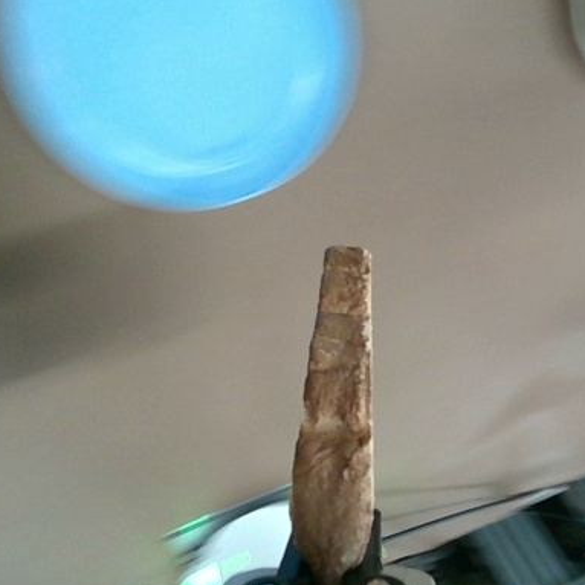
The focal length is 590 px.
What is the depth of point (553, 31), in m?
0.468
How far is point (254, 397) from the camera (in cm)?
56.8
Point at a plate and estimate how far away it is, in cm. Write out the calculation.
Pixel: (182, 75)
Edges: (0, 78), (356, 78)
Size in the image = 356 - 0 = 356 px
Actual size ≈ 22.7 cm
Distance = focal length * actual size / size in the image = 590 * 22.7 / 356 = 37.6 cm
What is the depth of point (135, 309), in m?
0.470
